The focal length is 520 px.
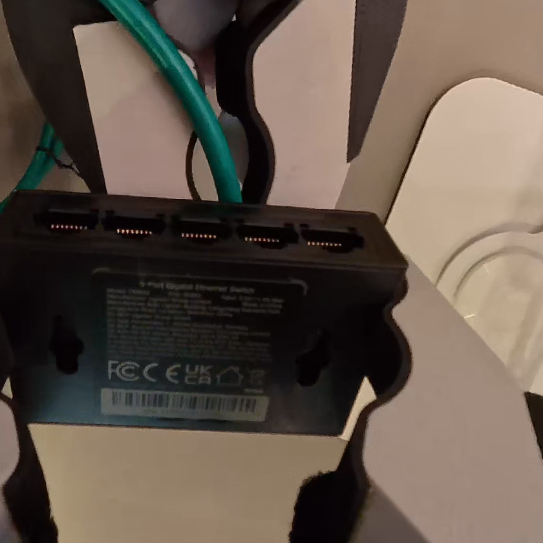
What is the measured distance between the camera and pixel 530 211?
1.096 feet

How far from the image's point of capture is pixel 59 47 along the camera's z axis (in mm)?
112

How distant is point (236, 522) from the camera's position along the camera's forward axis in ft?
1.143

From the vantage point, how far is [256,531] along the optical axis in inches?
13.91

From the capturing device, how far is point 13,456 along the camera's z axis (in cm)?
6.7

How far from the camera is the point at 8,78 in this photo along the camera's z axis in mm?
256

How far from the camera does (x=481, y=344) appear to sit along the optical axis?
0.103 meters

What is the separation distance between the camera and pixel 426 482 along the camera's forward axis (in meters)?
0.074

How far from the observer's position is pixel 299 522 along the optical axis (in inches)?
14.04
